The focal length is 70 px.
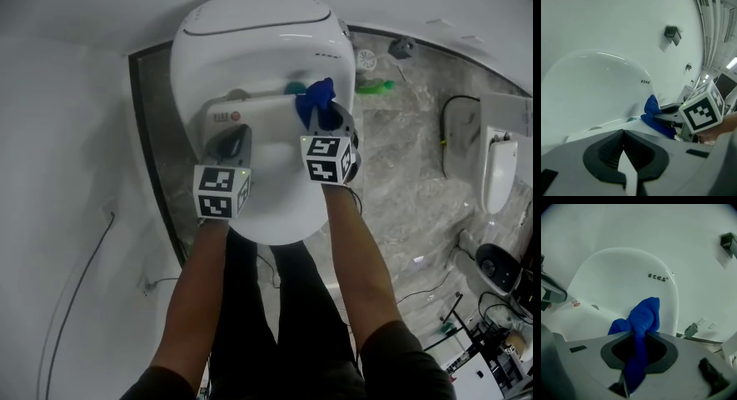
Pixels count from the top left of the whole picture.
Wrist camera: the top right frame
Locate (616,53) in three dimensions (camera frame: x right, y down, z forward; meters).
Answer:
(-0.132, -0.284, 0.381)

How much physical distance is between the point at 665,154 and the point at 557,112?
16.7 centimetres

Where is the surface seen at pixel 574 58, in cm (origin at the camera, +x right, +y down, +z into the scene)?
(-11.6, -7.5, 8.5)

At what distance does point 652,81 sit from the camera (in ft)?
2.694

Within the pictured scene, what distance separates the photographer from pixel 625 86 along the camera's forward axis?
0.211 m

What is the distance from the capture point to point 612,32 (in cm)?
28.9

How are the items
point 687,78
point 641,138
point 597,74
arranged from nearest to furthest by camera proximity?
1. point 641,138
2. point 597,74
3. point 687,78

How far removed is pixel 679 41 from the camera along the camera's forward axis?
578 millimetres

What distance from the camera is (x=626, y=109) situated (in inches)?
9.11

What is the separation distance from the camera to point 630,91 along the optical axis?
229 mm

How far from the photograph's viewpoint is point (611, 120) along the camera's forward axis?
0.619 ft

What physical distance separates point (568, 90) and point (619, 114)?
0.503ft

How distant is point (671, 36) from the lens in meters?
0.529

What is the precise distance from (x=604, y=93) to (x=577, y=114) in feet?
0.265

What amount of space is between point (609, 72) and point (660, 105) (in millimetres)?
1423

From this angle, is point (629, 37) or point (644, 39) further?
point (644, 39)

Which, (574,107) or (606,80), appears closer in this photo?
(574,107)
